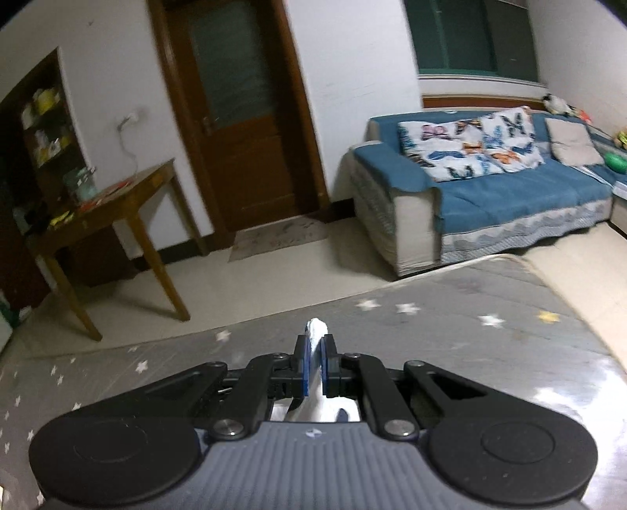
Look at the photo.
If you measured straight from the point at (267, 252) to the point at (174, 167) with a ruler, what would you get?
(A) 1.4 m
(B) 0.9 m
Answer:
(B)
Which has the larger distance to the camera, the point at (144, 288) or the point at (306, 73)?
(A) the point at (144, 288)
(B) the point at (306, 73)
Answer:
(A)
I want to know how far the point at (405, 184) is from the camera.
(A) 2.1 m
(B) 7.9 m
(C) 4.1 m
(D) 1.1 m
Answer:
(D)
